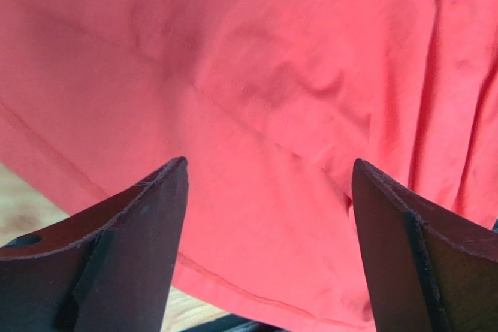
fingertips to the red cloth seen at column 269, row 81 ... 0.118 m
